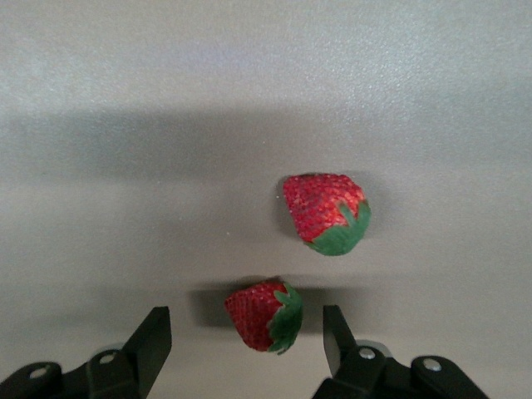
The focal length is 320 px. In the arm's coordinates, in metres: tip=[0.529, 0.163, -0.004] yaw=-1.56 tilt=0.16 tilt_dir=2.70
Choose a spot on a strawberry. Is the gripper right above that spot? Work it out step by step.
Strawberry: pixel (266, 314)
Going straight down, the gripper lands at: (246, 317)
Offset right in the picture ≈ 0.011 m
Offset up in the picture ≈ 0.018 m
Picture right, in the arm's axes = (cos(yaw), sin(yaw)) = (cos(-1.56), sin(-1.56)) = (0.011, -1.000)
Picture up, in the arm's axes = (-sin(yaw), cos(yaw)) = (1.000, 0.011)
Move = offset right × picture right + offset up × picture up = 0.011 × (0.011, -1.000) + 0.018 × (1.000, 0.011) = (0.018, -0.011) m
Target = tip + move = (0.529, 0.163) + (0.018, -0.011) = (0.547, 0.152) m
Length of the move = √(0.018² + (-0.011)²) = 0.021 m
Lined up (within 0.02 m)? 0.021 ≥ 0.02, so no
